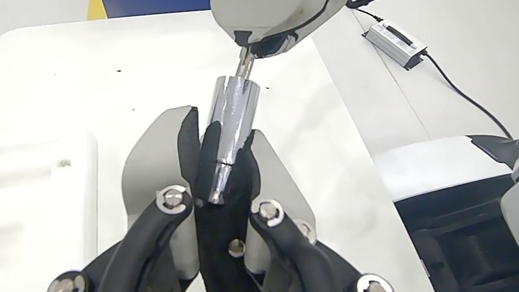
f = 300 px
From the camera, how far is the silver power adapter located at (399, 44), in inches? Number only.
55.3

